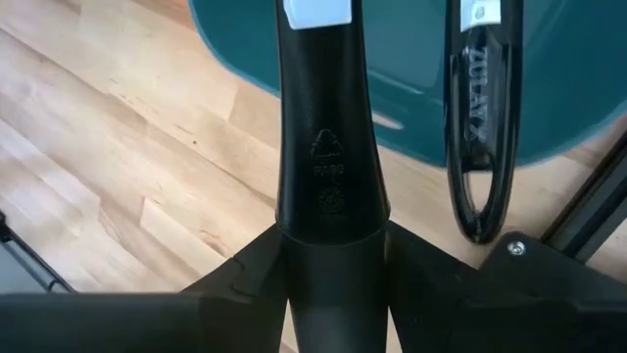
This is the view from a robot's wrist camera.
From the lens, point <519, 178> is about 21.3 centimeters away.
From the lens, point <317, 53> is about 6.9 centimeters away.
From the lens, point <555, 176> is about 20.4 centimeters away.
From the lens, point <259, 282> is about 6.3 centimeters away.
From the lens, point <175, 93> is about 33.0 centimeters away.
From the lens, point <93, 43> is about 37.0 centimeters away.
